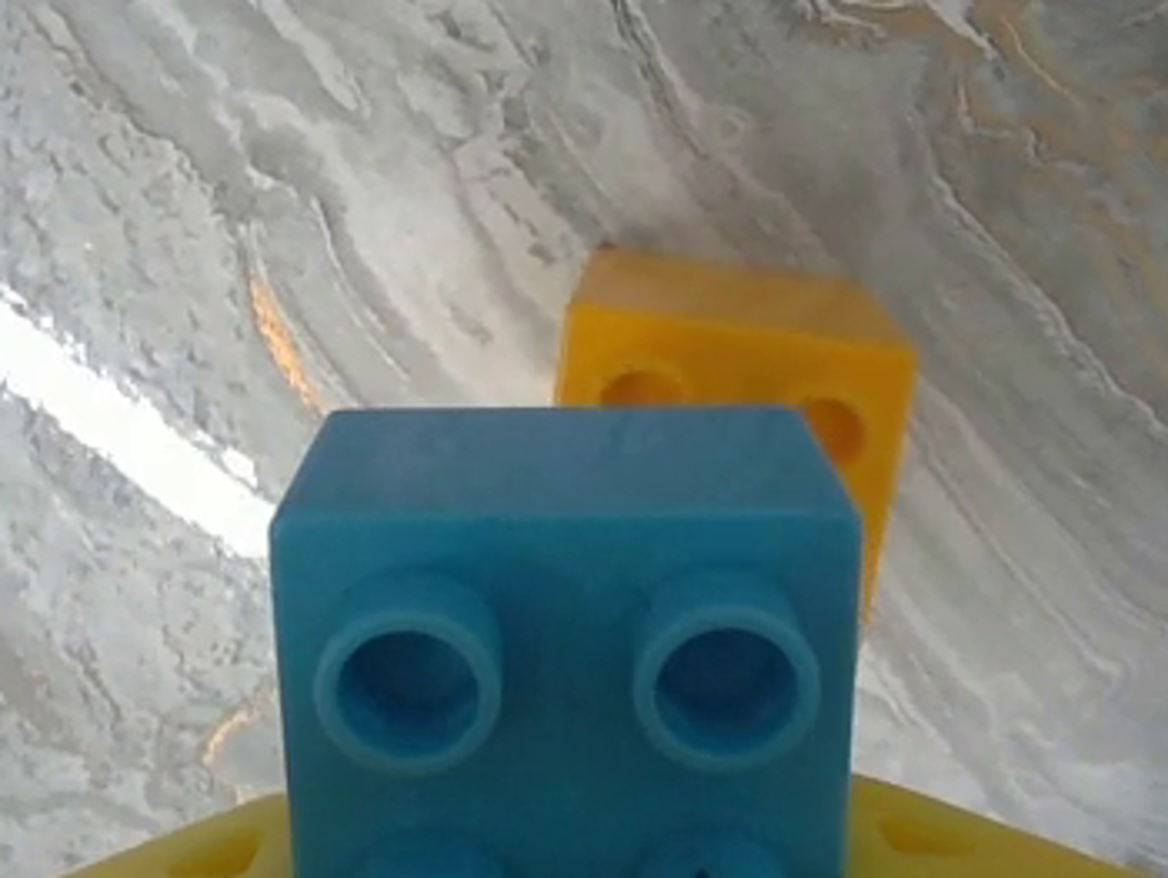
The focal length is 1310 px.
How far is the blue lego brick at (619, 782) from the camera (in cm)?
7.5
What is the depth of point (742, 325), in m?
0.14
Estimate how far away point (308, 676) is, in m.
0.07
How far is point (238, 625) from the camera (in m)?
0.17
